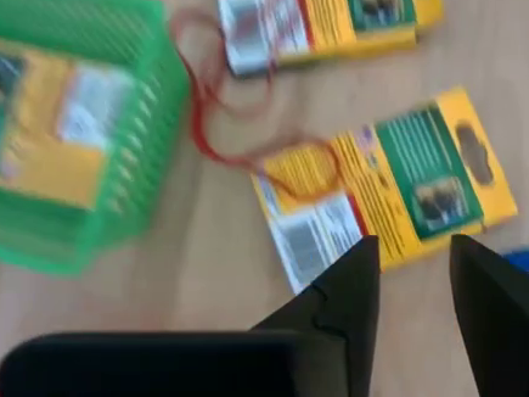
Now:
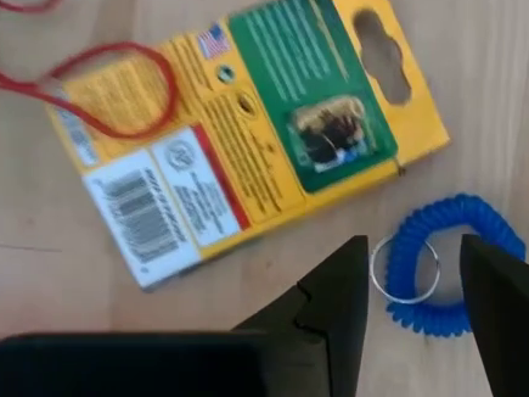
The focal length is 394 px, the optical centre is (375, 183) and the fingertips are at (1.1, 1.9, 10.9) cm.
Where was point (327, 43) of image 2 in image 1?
[439, 143]
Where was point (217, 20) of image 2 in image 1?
[368, 125]
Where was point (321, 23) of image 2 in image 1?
[436, 131]
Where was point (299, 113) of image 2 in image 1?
[419, 188]
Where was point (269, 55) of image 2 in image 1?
[401, 149]
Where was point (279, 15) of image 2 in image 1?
[409, 125]
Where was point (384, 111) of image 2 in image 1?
[475, 189]
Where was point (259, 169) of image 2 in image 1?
[389, 224]
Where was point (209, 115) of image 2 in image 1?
[359, 186]
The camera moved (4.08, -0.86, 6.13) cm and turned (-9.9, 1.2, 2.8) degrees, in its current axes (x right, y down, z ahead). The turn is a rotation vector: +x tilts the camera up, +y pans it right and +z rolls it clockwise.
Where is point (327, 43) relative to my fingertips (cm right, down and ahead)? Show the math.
Match in image 1: (439, 143)
Lens distortion: small
With the camera's turn undone = (439, 143) rotated by (9.9, -1.2, -2.8) degrees = (429, 70)
Disparity in x = 429 − 327 = 102 px
Pixels from centre = 429 − 375 = 54 px
Depth = (focal length × move right − pixels from centre × move ahead) ÷ disparity = (394 × 4.08 − 54 × 6.13) ÷ 102 = (1607.52 − 331.02) ÷ 102 = 1276.5 ÷ 102 = 12.5 cm
Right of the camera = (x − centre x) × depth ÷ focal length = (327 − 375) × 12.5 ÷ 394 = -1.5 cm
Down from the camera = (y − centre y) × depth ÷ focal length = (43 − 183) × 12.5 ÷ 394 = -4.4 cm
From the fingertips = (right, down, depth) − fingertips = (-1.5, -4.4, 12.5) − (1.1, 1.9, 10.9) = (-2.6, -6.3, 1.6) cm
Between the fingers? no
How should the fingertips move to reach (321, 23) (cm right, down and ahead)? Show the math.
Match in image 1: (436, 131)
Lens distortion: small
With the camera's turn undone = (436, 131) rotated by (9.9, -1.2, -2.8) degrees = (425, 57)
Disparity in x = 425 − 321 = 104 px
Pixels from centre = 425 − 375 = 50 px
Depth = (focal length × move right − pixels from centre × move ahead) ÷ disparity = (394 × 4.08 − 50 × 6.13) ÷ 104 = (1607.52 − 306.5) ÷ 104 = 1301.02 ÷ 104 = 12.5 cm
Right of the camera = (x − centre x) × depth ÷ focal length = (321 − 375) × 12.5 ÷ 394 = -1.7 cm
Down from the camera = (y − centre y) × depth ÷ focal length = (23 − 183) × 12.5 ÷ 394 = -5.1 cm
From the fingertips = (right, down, depth) − fingertips = (-1.7, -5.1, 12.5) − (1.1, 1.9, 10.9) = (-2.8, -7.0, 1.6) cm
Between the fingers? no
